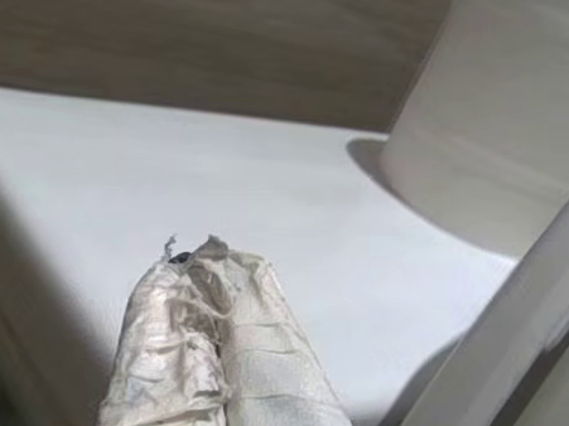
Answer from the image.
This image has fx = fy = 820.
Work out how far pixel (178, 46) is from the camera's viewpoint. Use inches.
18.8in, roughly.
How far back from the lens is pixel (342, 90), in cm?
It's 57.9cm away.
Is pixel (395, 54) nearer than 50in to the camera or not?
yes
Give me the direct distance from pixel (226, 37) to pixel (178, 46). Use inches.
I'd say 1.3in.
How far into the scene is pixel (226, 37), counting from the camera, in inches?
Around 19.6in.
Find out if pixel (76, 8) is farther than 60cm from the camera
no
